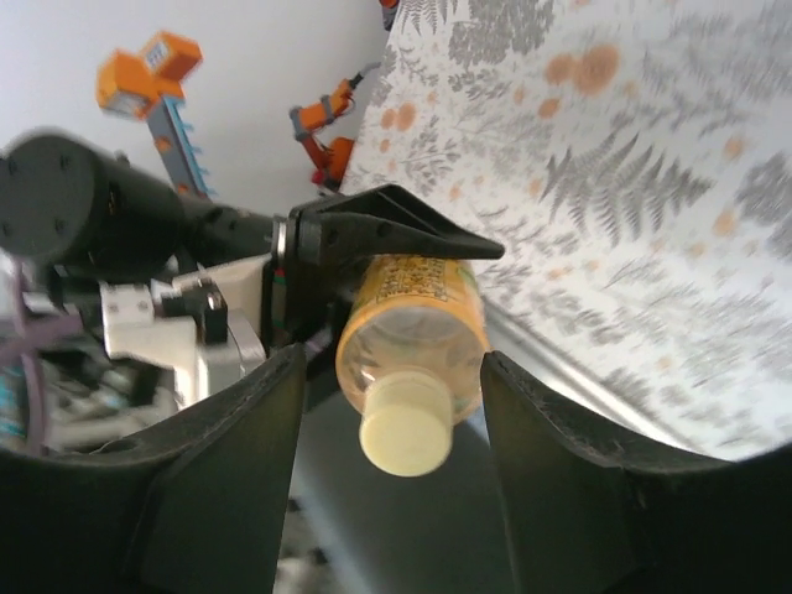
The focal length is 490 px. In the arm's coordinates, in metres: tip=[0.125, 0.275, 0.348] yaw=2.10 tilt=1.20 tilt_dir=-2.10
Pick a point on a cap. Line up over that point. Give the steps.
Cap: pixel (408, 408)
Spot straight below the gripper: (753, 344)
Offset right in the image ≈ 0.001 m
Offset up in the image ≈ -0.016 m
Image right, in the arm's axes = (cos(yaw), sin(yaw)) = (cos(2.10), sin(2.10)) = (-0.505, 0.863)
Image up, in the arm's axes = (-sin(yaw), cos(yaw)) = (-0.863, -0.505)
Move = offset right × image right + offset up × image up = 0.001 × (-0.505, 0.863) + (-0.016) × (-0.863, -0.505) = (0.013, 0.009) m
New position = tip + move = (0.125, 0.275) + (0.013, 0.009) = (0.138, 0.284) m
Length of the move = √(0.013² + 0.009²) = 0.016 m
Lined up before the move (within 0.02 m)? 0.016 < 0.02, so yes
